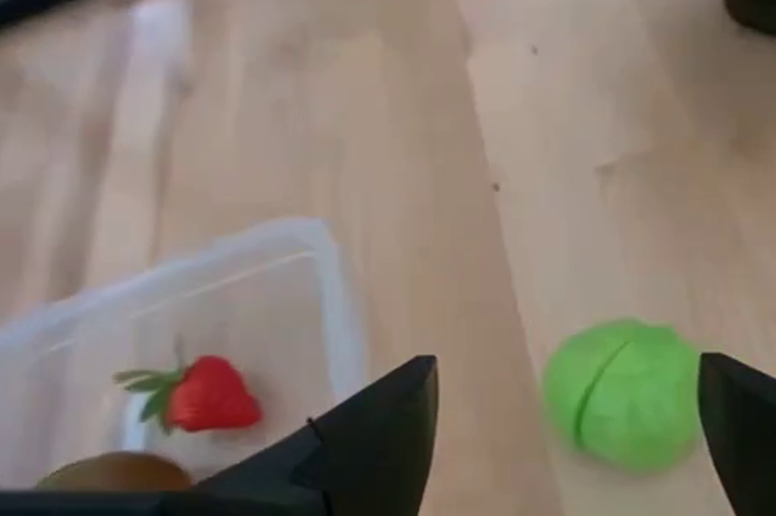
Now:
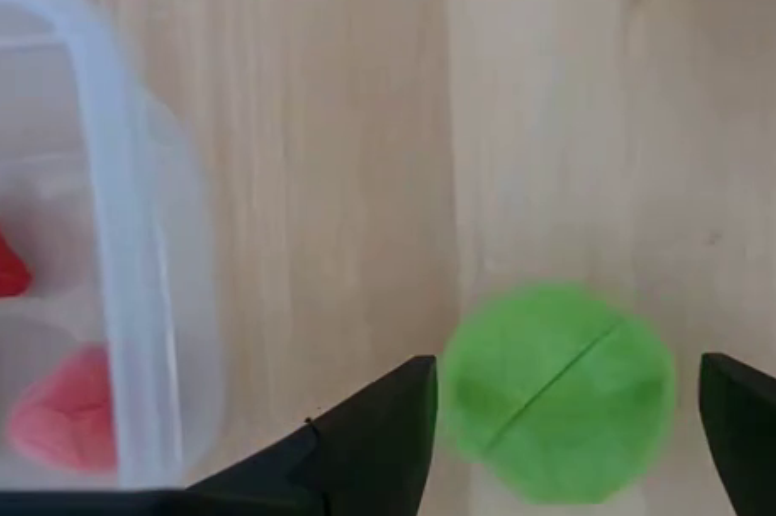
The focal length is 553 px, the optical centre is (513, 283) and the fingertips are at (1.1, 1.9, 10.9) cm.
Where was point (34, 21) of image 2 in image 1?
[296, 247]
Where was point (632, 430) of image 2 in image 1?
[668, 409]
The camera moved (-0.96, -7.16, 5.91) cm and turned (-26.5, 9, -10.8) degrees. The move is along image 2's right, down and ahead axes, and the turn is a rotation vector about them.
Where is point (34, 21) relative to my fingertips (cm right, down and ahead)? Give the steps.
In image 1: (296, 247)
Lens distortion: small
With the camera's turn undone = (296, 247) rotated by (26.5, -9, 10.8) degrees = (177, -121)
Parallax in x = 177 − 34 = 143 px
Pixels from centre = 177 − 513 = -336 px
Depth = (focal length × move right − pixels from centre × move ahead) / parallax = (553 × (-0.96) − (-336) × 5.91) / 143 = (-530.88 − (-1985.76)) / 143 = 1454.88 / 143 = 10.2 cm
Right of the camera = (x − centre x) × depth / focal length = (34 − 513) × 10.2 / 553 = -8.8 cm
Down from the camera = (y − centre y) × depth / focal length = (21 − 283) × 10.2 / 553 = -4.8 cm
Offset = (right, down, depth) − fingertips = (-8.8, -4.8, 10.2) − (1.1, 1.9, 10.9) = (-9.9, -6.7, -0.7) cm
Between the fingers? no
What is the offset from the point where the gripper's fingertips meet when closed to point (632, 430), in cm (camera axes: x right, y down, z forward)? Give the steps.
In image 1: (668, 409)
Lens distortion: small
With the camera's turn undone = (668, 409) rotated by (26.5, -9, 10.8) degrees = (575, 168)
Parallax in y = 168 − 430 = -262 px
Pixels from centre = 168 − 283 = -115 px
Depth = (focal length × move down − pixels from centre × move ahead) / parallax = (553 × (-7.16) − (-115) × 5.91) / (-262) = (-3959.48 − (-679.65)) / (-262) = -3279.83 / (-262) = 12.5 cm
Right of the camera = (x − centre x) × depth / focal length = (632 − 513) × 12.5 / 553 = 2.7 cm
Down from the camera = (y − centre y) × depth / focal length = (430 − 283) × 12.5 / 553 = 3.3 cm
Offset = (right, down, depth) − fingertips = (2.7, 3.3, 12.5) − (1.1, 1.9, 10.9) = (1.6, 1.4, 1.6) cm
Between the fingers? no
